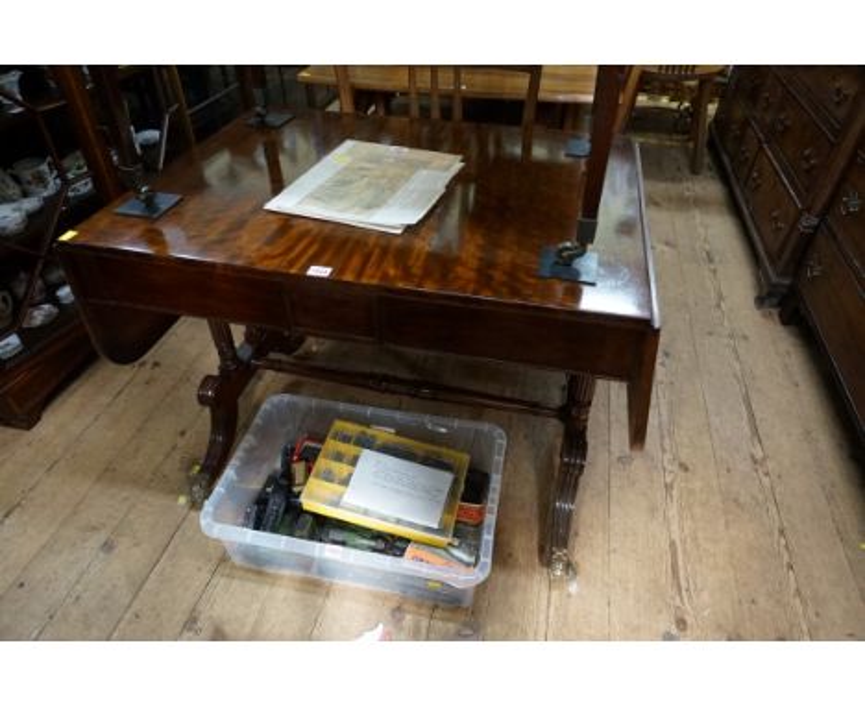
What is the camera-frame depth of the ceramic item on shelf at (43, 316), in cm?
165.3
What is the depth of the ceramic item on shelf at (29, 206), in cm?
162.3
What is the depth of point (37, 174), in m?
1.679
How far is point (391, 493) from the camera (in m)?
1.238
